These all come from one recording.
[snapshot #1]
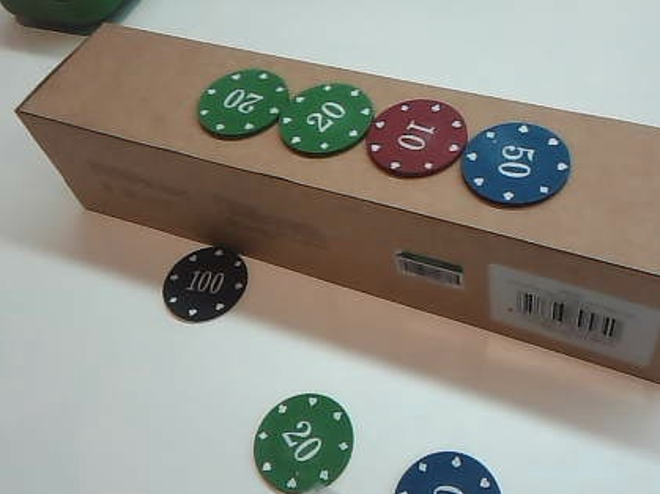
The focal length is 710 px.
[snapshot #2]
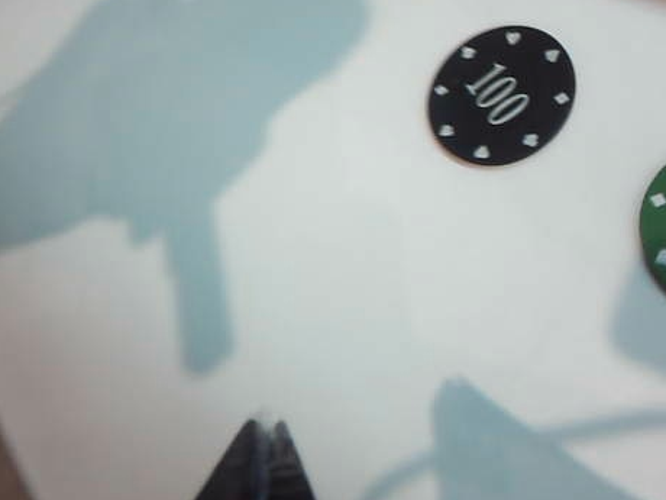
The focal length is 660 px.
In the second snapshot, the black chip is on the right.
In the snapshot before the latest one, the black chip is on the left.
